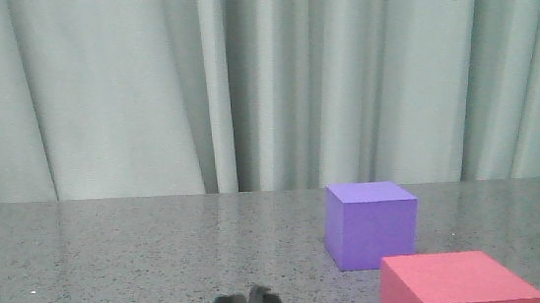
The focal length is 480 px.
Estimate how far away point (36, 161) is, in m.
0.64
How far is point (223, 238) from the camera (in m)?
0.49
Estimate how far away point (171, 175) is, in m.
0.66
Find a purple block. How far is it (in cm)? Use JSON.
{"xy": [372, 215], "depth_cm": 38.9}
